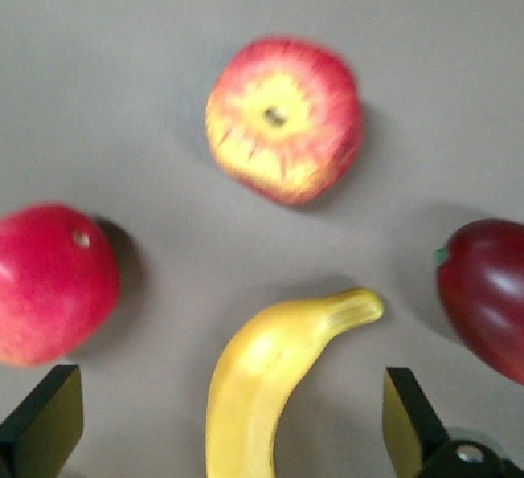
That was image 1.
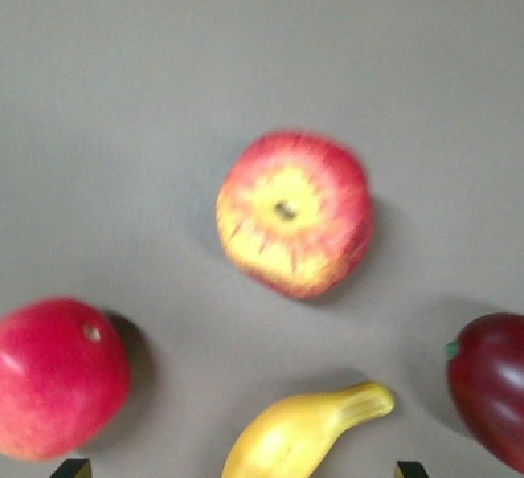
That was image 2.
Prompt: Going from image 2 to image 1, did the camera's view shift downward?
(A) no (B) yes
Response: B

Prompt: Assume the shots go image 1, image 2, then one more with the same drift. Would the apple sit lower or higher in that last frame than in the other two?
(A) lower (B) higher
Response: A

